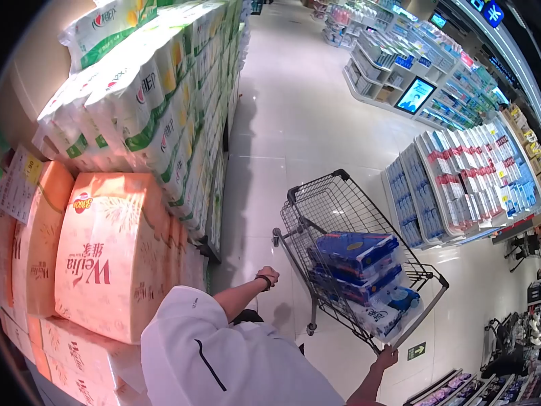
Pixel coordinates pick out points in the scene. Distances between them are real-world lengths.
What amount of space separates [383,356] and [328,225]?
87.5cm

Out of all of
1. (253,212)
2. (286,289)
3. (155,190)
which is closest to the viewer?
(155,190)

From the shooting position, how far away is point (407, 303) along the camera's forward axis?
53.5 centimetres

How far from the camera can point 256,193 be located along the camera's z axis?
179.4 centimetres

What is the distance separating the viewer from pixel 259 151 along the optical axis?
1933 mm

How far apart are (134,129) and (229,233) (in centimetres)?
137.6

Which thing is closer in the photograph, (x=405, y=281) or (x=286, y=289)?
(x=405, y=281)

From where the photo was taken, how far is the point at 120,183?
35.6cm

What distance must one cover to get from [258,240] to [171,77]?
1.39m

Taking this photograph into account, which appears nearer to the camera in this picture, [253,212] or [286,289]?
[286,289]

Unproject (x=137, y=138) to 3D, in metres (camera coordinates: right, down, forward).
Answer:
(-0.243, -0.117, 0.307)

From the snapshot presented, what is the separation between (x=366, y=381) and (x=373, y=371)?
5.2cm

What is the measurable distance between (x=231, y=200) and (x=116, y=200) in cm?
138.8

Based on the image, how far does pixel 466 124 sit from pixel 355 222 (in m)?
3.83

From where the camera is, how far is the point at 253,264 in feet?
5.08

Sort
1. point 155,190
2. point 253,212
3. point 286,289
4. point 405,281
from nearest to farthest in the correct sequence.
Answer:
point 155,190
point 405,281
point 286,289
point 253,212

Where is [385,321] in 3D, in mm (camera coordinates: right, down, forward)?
(368, 388, 523)

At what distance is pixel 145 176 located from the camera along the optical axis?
372 mm

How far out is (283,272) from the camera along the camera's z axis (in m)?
1.55

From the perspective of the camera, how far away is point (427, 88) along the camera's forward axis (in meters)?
2.19

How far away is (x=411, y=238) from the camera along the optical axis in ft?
5.15

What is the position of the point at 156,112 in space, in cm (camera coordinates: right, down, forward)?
(-23.2, -18.0, 34.3)

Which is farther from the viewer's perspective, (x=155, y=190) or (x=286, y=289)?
(x=286, y=289)
